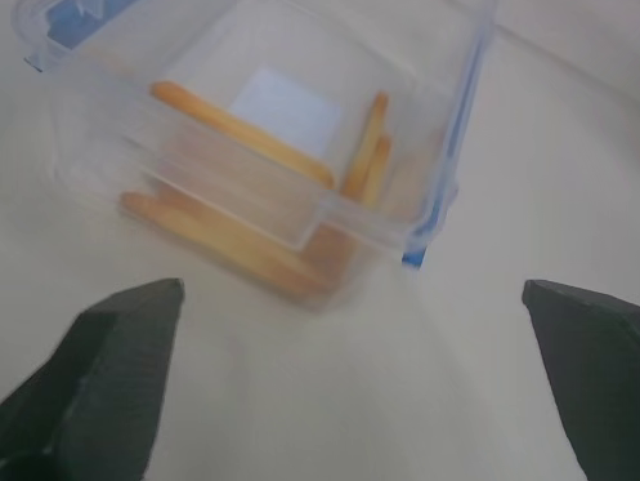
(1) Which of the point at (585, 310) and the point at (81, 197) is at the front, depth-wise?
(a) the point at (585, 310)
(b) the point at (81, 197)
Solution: a
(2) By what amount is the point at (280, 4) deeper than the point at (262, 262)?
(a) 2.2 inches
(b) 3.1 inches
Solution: b
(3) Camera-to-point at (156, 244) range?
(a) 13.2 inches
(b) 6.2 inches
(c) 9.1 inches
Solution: b
